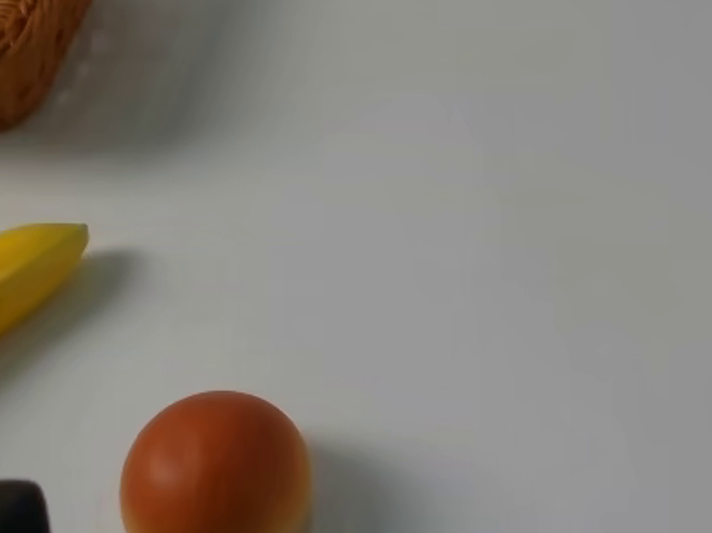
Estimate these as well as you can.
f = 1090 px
the round orange-red fruit offset from the fingertips along pointing direction = 19.3 cm.
sideways move to the round orange-red fruit = Left by 6.8 cm.
